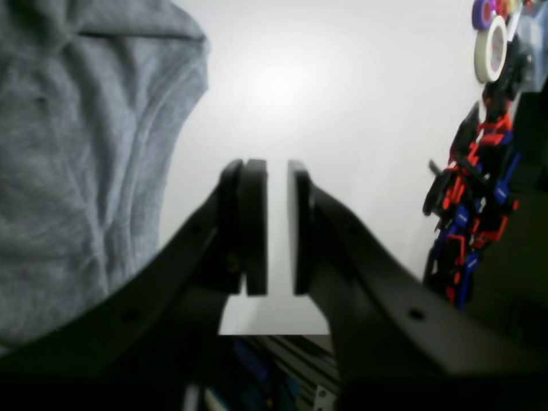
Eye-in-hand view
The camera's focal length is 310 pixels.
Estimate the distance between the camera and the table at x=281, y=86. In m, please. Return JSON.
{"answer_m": 0.299}
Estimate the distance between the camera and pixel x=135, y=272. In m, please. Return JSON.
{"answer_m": 0.235}
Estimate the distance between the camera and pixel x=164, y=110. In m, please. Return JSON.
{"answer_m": 0.226}
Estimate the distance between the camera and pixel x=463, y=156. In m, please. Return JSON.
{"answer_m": 0.528}
